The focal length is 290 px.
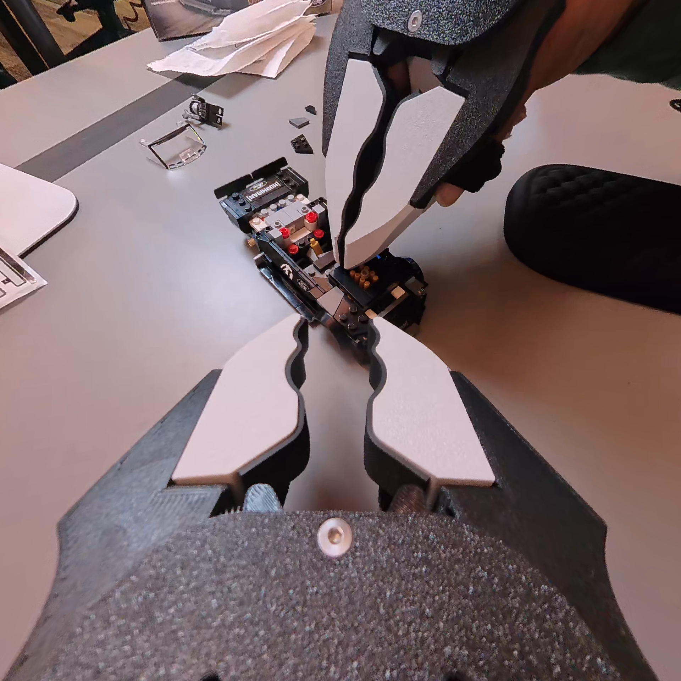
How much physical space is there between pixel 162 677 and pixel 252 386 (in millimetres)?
57

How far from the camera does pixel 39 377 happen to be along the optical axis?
0.176 m

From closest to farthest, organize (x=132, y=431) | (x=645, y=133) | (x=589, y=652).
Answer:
1. (x=589, y=652)
2. (x=132, y=431)
3. (x=645, y=133)

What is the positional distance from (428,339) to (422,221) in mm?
115

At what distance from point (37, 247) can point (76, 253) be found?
0.033 m

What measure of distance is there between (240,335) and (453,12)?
0.180m

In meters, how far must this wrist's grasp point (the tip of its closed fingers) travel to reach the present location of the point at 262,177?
0.153

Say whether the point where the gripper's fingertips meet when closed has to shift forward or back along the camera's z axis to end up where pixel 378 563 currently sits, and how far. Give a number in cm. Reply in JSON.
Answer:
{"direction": "back", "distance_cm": 9.7}

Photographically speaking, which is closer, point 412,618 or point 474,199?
point 412,618

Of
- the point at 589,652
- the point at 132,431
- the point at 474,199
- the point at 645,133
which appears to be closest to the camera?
the point at 589,652

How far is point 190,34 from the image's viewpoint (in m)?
0.403

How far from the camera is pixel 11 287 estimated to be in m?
0.199

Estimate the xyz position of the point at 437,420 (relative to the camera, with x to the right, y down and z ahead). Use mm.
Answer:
(26, 21, 76)

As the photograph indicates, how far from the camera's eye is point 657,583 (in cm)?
13.5

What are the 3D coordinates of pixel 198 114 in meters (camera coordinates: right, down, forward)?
(-0.151, -0.241, 0.303)

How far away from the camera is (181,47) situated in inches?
15.39

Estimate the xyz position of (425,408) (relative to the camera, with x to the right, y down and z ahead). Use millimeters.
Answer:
(24, 19, 80)

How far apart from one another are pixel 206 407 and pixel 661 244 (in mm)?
312

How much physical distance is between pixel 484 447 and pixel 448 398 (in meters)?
0.017

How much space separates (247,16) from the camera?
0.326 metres

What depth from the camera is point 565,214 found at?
223mm

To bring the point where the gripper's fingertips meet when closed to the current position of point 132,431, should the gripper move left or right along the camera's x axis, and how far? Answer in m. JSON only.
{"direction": "left", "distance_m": 0.117}

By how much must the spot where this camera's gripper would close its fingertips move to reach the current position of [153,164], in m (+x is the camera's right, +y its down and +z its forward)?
(-0.177, -0.159, 0.130)

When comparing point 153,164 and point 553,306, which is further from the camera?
point 153,164

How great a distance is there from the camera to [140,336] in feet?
0.625

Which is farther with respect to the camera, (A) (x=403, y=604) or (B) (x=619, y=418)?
(B) (x=619, y=418)

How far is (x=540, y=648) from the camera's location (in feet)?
0.126
